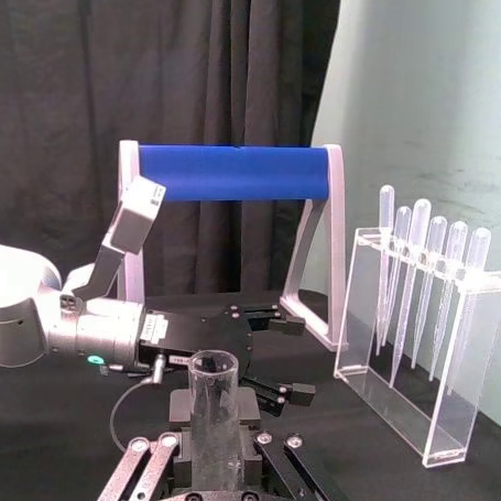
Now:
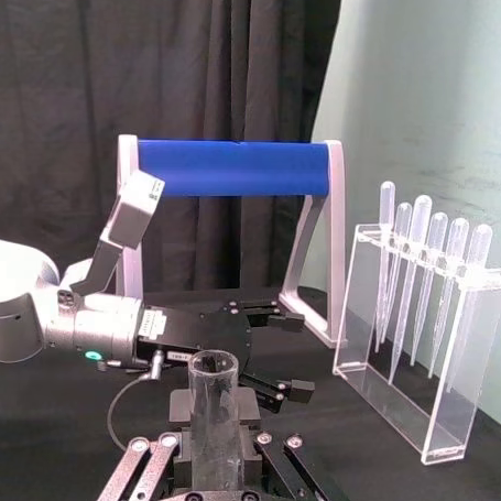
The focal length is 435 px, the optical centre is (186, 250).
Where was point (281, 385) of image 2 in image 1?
[282, 389]
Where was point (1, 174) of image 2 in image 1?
[2, 179]
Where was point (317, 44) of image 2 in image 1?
[316, 49]
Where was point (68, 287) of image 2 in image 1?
[71, 292]
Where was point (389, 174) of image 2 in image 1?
[388, 178]
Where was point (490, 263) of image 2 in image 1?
[489, 266]
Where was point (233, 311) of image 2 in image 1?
[235, 314]
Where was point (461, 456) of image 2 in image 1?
[463, 458]
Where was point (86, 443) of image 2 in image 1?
[88, 447]
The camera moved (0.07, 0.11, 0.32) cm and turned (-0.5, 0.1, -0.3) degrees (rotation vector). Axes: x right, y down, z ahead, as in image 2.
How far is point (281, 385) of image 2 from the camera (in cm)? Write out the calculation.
Same point in image 1: (282, 389)
Lens distortion: small
Without the rotation = (282, 389) rotated by (0.5, -0.1, 0.3) degrees = (280, 385)
Shift in x = 280 - 281 = -1 px, too small to triangulate
Depth ≈ 35.0 cm
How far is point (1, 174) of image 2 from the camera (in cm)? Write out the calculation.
Same point in image 1: (2, 179)
Lens distortion: small
Without the rotation = (2, 179) rotated by (0.5, -0.1, 0.3) degrees = (1, 174)
Shift in x = 1 - 1 = 0 px, too small to triangulate
Depth ≈ 121.8 cm
